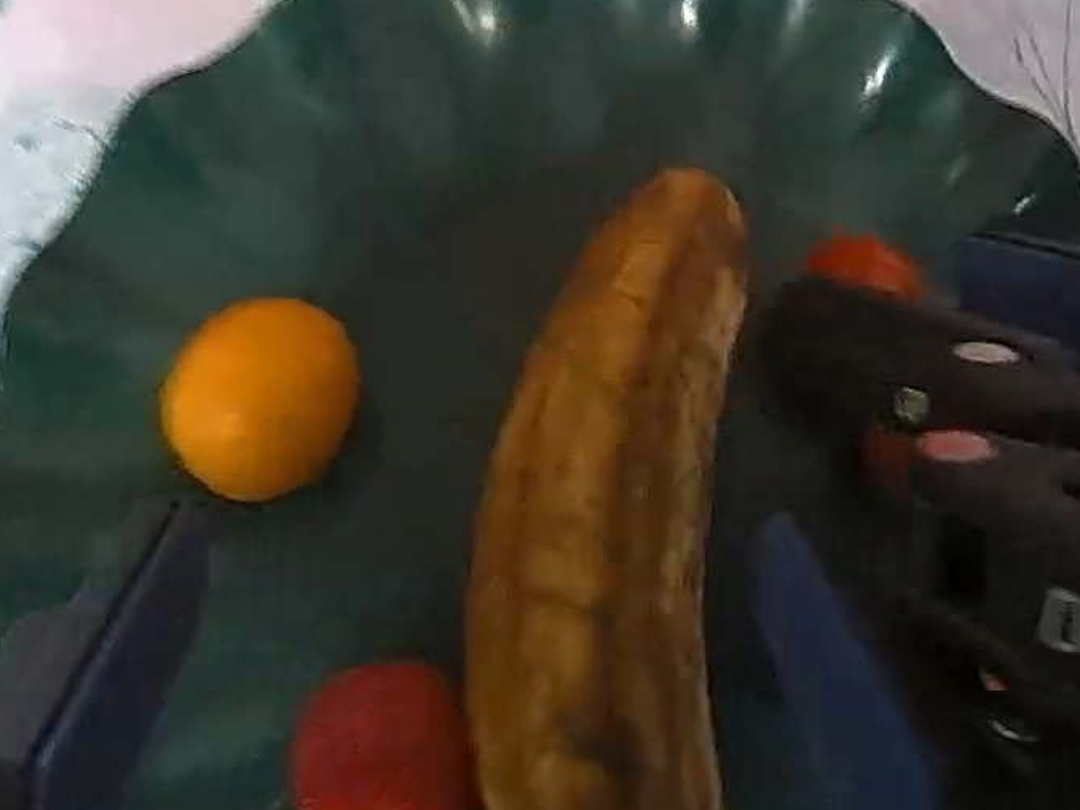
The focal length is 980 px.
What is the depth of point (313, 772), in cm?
12.9
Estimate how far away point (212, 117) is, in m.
0.193
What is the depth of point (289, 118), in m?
0.199
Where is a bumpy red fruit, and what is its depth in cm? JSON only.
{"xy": [385, 758], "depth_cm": 13.0}
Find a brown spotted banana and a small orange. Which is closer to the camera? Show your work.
Brown spotted banana: at (605, 590), depth ≈ 12.8 cm
Small orange: at (257, 399), depth ≈ 15.8 cm
Compare the depths: 12.8 < 15.8
Answer: brown spotted banana
